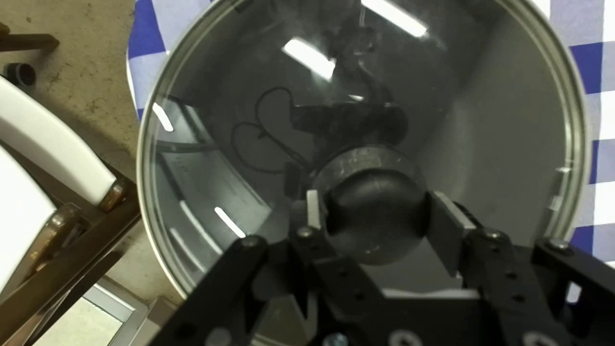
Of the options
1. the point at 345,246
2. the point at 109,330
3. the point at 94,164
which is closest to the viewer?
the point at 345,246

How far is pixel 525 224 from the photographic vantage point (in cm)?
20.8

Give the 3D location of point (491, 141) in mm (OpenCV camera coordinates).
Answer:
(104, -19, 200)

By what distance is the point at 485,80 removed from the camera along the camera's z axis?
19.1 cm

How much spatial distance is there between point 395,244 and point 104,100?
1067mm

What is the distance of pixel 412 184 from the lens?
0.157 m

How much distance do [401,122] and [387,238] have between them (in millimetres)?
72

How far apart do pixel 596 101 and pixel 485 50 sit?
185mm

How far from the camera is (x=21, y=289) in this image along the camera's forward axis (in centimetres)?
46.3

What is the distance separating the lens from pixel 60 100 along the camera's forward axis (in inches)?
39.20

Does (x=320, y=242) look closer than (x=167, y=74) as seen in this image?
Yes

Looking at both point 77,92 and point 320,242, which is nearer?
point 320,242

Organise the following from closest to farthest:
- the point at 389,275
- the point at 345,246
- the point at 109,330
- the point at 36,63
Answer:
1. the point at 345,246
2. the point at 389,275
3. the point at 36,63
4. the point at 109,330

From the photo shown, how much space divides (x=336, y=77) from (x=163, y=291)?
4.129ft

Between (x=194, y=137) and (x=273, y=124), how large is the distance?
46mm

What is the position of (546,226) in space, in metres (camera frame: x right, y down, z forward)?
(0.138, 0.030, 0.205)

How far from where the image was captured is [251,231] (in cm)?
21.4

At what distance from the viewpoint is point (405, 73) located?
19.0cm

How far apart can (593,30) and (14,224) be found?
69.2 centimetres

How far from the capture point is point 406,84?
191 mm

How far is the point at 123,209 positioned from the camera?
0.627 metres

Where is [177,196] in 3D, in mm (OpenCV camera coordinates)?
(-78, 13, 211)

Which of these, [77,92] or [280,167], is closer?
[280,167]
